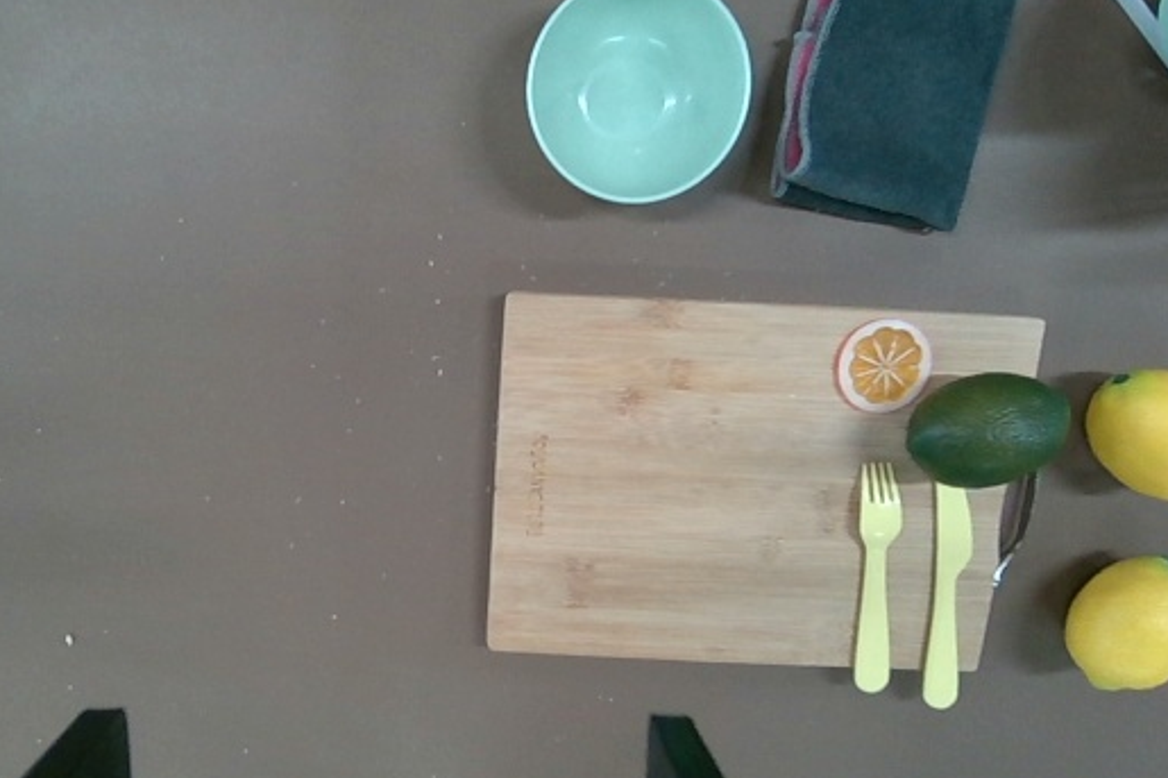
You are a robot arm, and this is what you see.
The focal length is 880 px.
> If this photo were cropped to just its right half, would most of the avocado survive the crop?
yes
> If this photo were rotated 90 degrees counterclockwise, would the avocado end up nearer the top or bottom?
top
